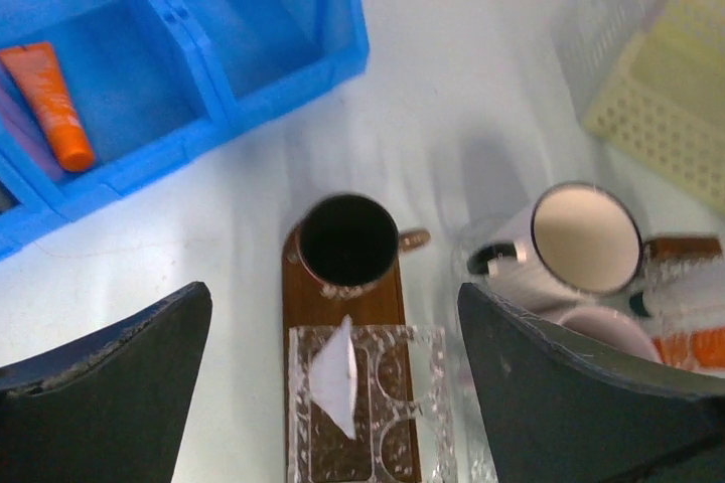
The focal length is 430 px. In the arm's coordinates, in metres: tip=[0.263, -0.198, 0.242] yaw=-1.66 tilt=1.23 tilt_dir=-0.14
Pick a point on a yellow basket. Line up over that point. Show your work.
Yellow basket: at (674, 110)
Spot straight below the gripper: (309, 343)
Gap right in the image ≈ 0.333 m
Gap up in the image ≈ 0.214 m
Image right, in the arm's axes = (cos(yaw), sin(yaw)) = (cos(-1.66), sin(-1.66)) = (-0.089, -0.996)
Image up, in the arm's axes = (-sin(yaw), cos(yaw)) = (0.996, -0.089)
Move = gap right × image right + gap up × image up = 0.333 × (-0.089, -0.996) + 0.214 × (0.996, -0.089) = (0.184, -0.351) m
New position = tip + move = (0.263, -0.198) + (0.184, -0.351) = (0.447, -0.549) m
Length of the move = √(0.184² + (-0.351)²) = 0.396 m
Lined up before moving (within 0.02 m)? 0.396 ≥ 0.02, so no
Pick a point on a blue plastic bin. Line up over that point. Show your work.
Blue plastic bin: at (187, 69)
Spot straight below the gripper: (309, 343)
Gap right in the image ≈ -0.100 m
Gap up in the image ≈ 0.216 m
Image right, in the arm's axes = (cos(yaw), sin(yaw)) = (cos(-1.66), sin(-1.66)) = (-0.089, -0.996)
Image up, in the arm's axes = (-sin(yaw), cos(yaw)) = (0.996, -0.089)
Move = gap right × image right + gap up × image up = -0.100 × (-0.089, -0.996) + 0.216 × (0.996, -0.089) = (0.224, 0.080) m
New position = tip + move = (0.263, -0.198) + (0.224, 0.080) = (0.487, -0.118) m
Length of the move = √(0.224² + 0.080²) = 0.238 m
Lined up before moving (within 0.02 m)? 0.238 ≥ 0.02, so no
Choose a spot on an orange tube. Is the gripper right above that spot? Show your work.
Orange tube: at (30, 60)
Spot straight below the gripper: (309, 343)
Gap right in the image ≈ -0.263 m
Gap up in the image ≈ 0.272 m
Image right, in the arm's axes = (cos(yaw), sin(yaw)) = (cos(-1.66), sin(-1.66)) = (-0.089, -0.996)
Image up, in the arm's axes = (-sin(yaw), cos(yaw)) = (0.996, -0.089)
Move = gap right × image right + gap up × image up = -0.263 × (-0.089, -0.996) + 0.272 × (0.996, -0.089) = (0.294, 0.238) m
New position = tip + move = (0.263, -0.198) + (0.294, 0.238) = (0.557, 0.040) m
Length of the move = √(0.294² + 0.238²) = 0.378 m
Lined up (within 0.02 m)? 0.378 ≥ 0.02, so no
